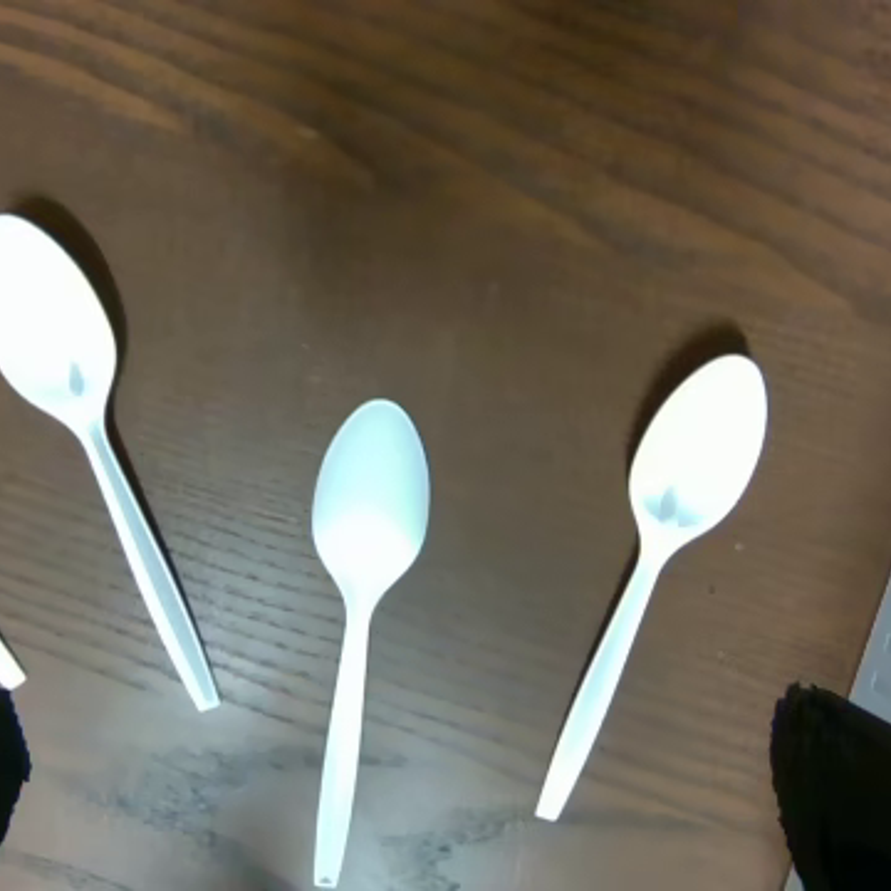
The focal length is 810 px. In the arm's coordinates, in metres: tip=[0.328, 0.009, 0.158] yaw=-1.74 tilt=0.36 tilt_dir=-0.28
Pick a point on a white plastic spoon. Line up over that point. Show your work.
White plastic spoon: pixel (38, 305)
Where the gripper would land: (362, 501)
Gap right in the image ≈ -0.099 m
Gap up in the image ≈ 0.060 m
Image right, in the arm's axes = (cos(yaw), sin(yaw)) = (cos(-1.74), sin(-1.74)) = (-0.168, -0.986)
Image up, in the arm's axes = (-sin(yaw), cos(yaw)) = (0.986, -0.168)
Move = gap right · image right + gap up · image up = -0.099 · (-0.168, -0.986) + 0.060 · (0.986, -0.168) = (0.076, 0.088) m
Goal = tip + move = (0.328, 0.009) + (0.076, 0.088) = (0.404, 0.097) m
Length of the move = √(0.076² + 0.088²) = 0.116 m
Lined up to begin with (within 0.02 m)? 0.116 ≥ 0.02, so no
